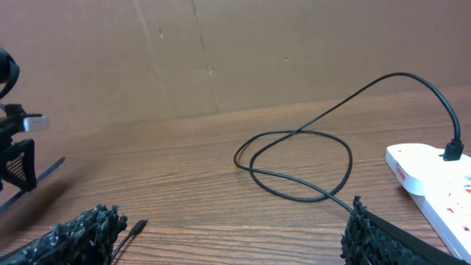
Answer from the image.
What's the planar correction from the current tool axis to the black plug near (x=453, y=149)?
right: 248 millimetres, down: 59 millimetres
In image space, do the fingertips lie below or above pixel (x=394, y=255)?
above
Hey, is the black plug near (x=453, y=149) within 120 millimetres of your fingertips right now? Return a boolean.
false
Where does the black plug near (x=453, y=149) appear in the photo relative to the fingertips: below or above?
above
